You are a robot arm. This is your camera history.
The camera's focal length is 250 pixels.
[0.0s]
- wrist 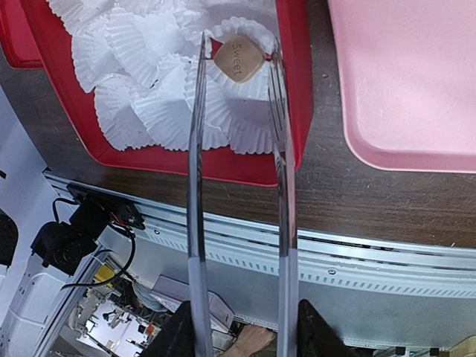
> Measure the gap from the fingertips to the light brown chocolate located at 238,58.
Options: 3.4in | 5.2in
5.2in
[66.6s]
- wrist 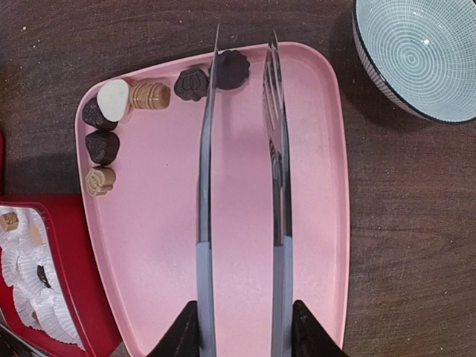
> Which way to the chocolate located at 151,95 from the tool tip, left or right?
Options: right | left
left
